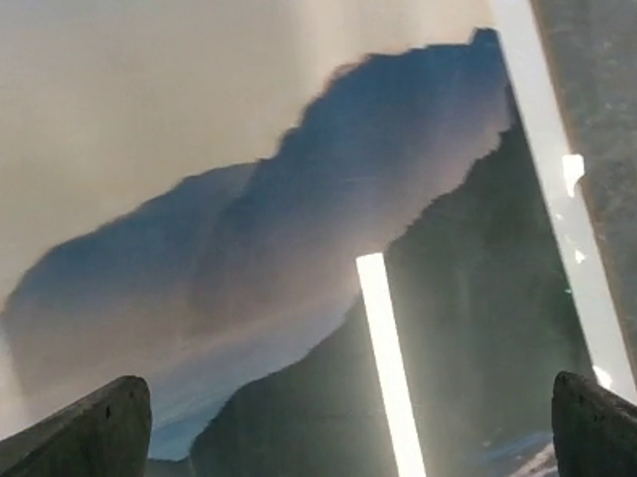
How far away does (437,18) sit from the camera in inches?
9.51

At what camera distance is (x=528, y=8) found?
0.825 feet

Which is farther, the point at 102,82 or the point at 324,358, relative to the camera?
the point at 324,358

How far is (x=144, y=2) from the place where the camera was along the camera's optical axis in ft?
0.706

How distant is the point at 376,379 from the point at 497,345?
4.9cm

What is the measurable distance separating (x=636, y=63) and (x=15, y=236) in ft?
0.755

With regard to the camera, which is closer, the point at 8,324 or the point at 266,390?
the point at 8,324

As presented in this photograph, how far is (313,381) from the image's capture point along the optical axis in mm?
236

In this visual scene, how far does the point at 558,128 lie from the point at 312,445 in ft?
0.481

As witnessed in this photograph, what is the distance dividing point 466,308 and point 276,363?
0.073 meters

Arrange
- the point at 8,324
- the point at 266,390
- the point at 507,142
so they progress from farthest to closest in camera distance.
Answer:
the point at 507,142 > the point at 266,390 > the point at 8,324

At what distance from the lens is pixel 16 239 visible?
20.8 centimetres

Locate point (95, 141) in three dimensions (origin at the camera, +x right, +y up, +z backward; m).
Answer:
(-0.065, 0.028, -0.213)

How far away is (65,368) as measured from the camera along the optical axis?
21.4 cm

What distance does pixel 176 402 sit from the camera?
223 mm

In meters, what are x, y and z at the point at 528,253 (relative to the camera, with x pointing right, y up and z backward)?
(0.078, -0.006, -0.257)

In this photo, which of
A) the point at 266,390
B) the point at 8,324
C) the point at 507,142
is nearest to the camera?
the point at 8,324

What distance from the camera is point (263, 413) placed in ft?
0.760

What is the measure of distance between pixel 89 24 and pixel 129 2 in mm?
14

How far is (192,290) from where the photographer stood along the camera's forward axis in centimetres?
22.3

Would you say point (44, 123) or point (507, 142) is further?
point (507, 142)

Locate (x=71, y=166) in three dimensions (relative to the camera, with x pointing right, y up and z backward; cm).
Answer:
(-7.2, 2.1, -21.2)
